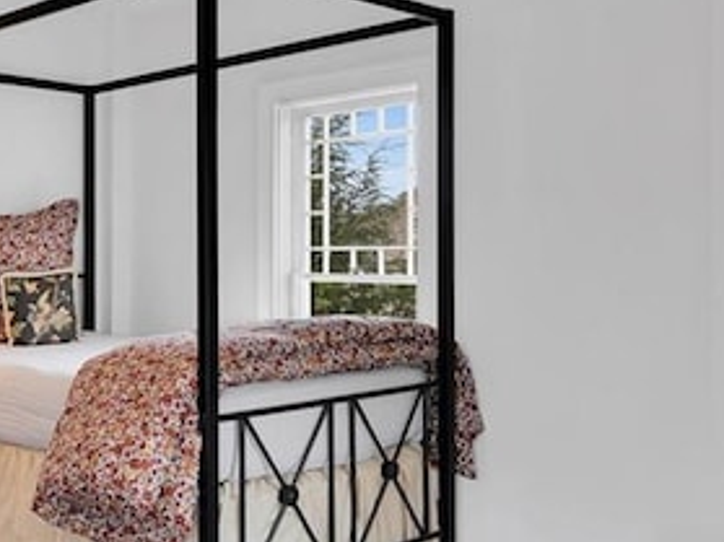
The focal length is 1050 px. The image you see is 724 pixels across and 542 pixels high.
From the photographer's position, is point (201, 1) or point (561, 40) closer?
point (201, 1)

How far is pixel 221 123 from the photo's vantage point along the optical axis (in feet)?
14.6

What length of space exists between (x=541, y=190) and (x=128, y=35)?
2367 mm

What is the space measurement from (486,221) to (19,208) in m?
2.15

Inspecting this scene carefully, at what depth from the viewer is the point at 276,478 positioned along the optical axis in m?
2.97

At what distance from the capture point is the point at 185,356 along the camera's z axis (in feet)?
9.06

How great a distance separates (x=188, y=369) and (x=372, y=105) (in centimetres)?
170

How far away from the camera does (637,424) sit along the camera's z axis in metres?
3.26

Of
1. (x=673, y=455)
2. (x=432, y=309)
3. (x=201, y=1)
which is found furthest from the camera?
(x=432, y=309)

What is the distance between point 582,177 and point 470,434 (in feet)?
2.99

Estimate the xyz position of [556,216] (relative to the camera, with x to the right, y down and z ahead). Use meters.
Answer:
(0.60, -0.17, 3.41)

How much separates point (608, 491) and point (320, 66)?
1887 millimetres

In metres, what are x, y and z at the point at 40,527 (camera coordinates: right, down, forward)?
(-0.98, 0.79, 3.15)

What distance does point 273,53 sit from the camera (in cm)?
361

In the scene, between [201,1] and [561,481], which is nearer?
[201,1]

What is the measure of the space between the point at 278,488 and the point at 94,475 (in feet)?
1.73

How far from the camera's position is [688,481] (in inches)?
124

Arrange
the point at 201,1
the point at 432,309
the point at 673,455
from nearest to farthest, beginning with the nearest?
1. the point at 201,1
2. the point at 673,455
3. the point at 432,309

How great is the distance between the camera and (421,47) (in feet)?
12.4

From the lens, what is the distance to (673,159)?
314 centimetres

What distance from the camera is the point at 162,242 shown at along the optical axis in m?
4.75

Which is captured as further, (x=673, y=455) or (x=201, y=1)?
(x=673, y=455)

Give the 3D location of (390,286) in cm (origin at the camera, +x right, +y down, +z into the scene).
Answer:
(10, 6, 407)
